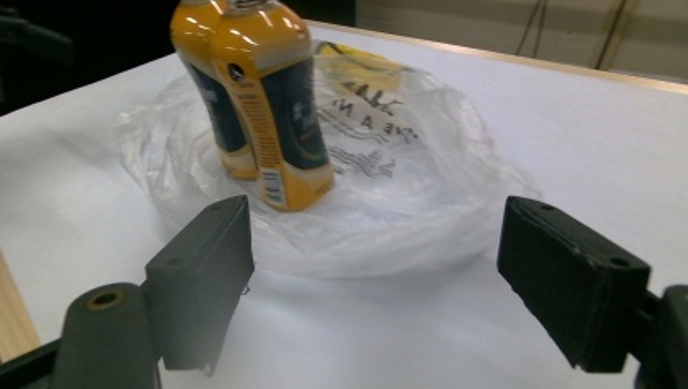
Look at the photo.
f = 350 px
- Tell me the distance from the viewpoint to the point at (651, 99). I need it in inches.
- 13.3in
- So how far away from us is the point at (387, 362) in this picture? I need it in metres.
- 0.185m
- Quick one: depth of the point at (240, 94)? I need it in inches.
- 8.1in
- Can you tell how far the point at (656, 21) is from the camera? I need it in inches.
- 44.5in
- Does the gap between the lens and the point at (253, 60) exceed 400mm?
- No
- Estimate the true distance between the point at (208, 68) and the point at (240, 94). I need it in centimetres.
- 4.5cm
